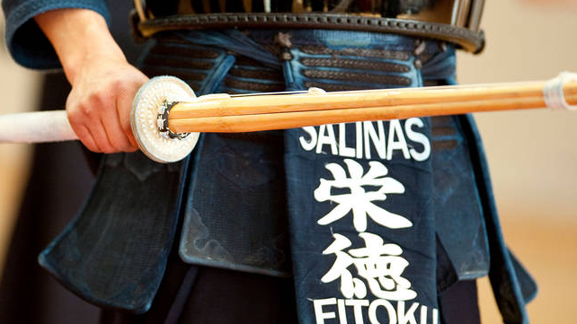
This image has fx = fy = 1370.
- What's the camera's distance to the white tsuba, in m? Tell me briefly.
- Roughly 1.37 m from the viewpoint.
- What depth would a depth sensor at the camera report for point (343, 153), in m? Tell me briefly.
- Depth: 1.44 m.
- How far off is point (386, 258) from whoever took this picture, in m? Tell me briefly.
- Around 1.43 m.
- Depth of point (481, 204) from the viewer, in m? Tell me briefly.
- Depth: 1.55 m.
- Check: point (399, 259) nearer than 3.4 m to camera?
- Yes
